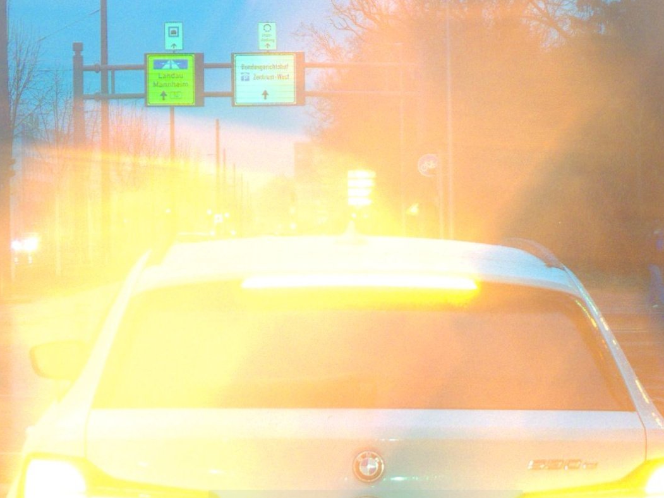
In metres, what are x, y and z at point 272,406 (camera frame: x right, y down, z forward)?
(-0.13, 0.35, 4.90)

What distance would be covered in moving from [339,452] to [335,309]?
326 mm

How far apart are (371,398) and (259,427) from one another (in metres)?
0.26

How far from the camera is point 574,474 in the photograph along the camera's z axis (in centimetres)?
490

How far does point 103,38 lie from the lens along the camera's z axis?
69021mm

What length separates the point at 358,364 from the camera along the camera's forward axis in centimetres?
490

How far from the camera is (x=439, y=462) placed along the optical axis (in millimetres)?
4863

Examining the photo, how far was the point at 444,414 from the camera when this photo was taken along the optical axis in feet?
16.1

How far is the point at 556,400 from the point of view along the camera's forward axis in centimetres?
488

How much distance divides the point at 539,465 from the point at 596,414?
18cm

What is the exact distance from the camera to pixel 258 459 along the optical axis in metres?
4.85

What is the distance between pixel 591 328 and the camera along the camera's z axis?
4.95m

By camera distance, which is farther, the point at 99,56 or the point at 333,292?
the point at 99,56

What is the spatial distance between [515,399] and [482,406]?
0.30 ft

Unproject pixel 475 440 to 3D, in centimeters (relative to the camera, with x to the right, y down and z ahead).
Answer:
(33, 43, 492)

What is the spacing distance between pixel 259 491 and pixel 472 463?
48 cm

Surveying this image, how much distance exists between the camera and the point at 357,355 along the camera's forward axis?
488cm

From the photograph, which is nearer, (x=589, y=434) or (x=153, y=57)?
(x=589, y=434)

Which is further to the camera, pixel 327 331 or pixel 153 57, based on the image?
pixel 153 57

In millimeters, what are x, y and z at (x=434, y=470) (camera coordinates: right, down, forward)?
(231, 495, 4874)

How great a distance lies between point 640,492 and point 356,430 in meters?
0.66
